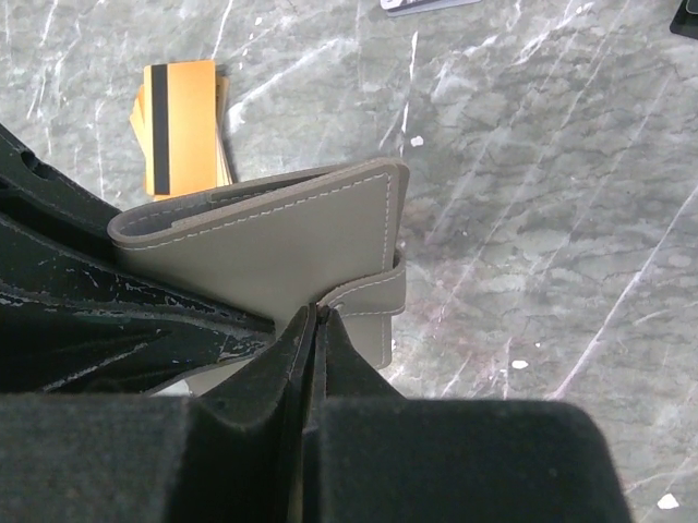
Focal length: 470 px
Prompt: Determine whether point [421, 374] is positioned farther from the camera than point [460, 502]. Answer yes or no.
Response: yes

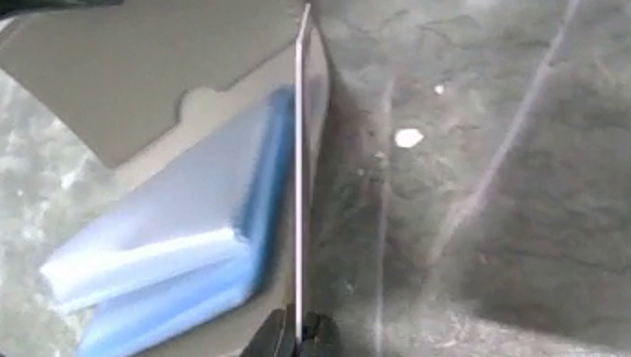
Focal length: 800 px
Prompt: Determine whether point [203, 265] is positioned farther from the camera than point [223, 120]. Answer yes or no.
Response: no

